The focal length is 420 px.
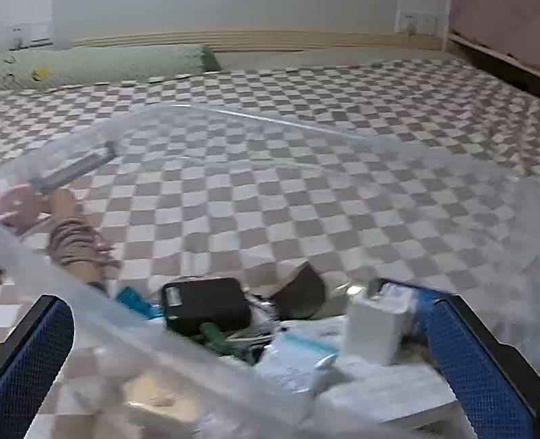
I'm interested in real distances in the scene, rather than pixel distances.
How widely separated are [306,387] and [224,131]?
0.241m

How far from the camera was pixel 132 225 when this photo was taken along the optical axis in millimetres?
549

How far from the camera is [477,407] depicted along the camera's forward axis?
0.084 metres

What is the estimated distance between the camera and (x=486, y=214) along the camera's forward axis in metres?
0.314

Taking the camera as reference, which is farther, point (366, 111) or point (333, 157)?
point (366, 111)

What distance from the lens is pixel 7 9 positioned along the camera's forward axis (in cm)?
102.0

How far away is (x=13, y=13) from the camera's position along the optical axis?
1.037m

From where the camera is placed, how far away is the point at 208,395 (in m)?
0.141

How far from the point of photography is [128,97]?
1006 mm

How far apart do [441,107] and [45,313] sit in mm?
1016

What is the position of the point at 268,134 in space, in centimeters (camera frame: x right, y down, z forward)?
(-0.1, -7.6, 37.3)

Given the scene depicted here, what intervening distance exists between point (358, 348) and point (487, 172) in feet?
0.559

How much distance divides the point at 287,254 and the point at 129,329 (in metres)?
0.331

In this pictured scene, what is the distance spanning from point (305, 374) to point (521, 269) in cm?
16.5

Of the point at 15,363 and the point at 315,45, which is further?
the point at 315,45

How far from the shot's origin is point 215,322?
0.349 metres

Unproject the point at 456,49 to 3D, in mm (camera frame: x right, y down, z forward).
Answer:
(711, -623, 1377)

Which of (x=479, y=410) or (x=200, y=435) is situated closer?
(x=479, y=410)

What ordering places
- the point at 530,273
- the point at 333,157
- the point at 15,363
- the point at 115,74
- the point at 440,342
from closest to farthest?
the point at 15,363
the point at 440,342
the point at 530,273
the point at 333,157
the point at 115,74

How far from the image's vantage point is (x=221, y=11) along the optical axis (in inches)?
47.04

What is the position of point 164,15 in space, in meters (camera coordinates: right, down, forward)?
(-0.326, -0.628, 1.165)

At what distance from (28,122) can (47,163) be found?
71.7 centimetres

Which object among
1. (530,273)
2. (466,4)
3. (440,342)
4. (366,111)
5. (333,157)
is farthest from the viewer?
(466,4)
